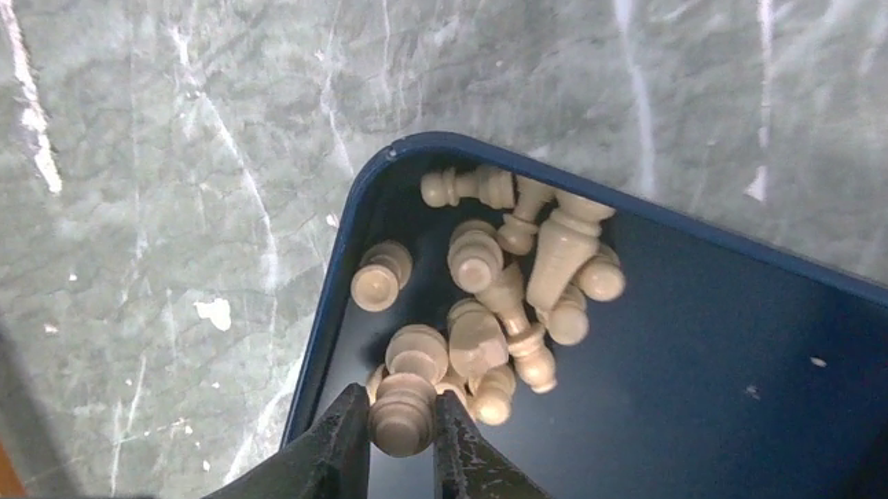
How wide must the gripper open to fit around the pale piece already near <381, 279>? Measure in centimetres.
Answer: Approx. 1.3 centimetres.
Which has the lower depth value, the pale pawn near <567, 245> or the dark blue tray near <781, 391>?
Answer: The pale pawn.
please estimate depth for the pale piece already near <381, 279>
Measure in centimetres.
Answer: Approx. 16.4 centimetres.
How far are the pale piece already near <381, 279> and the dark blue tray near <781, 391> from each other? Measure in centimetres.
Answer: Approx. 13.9 centimetres.
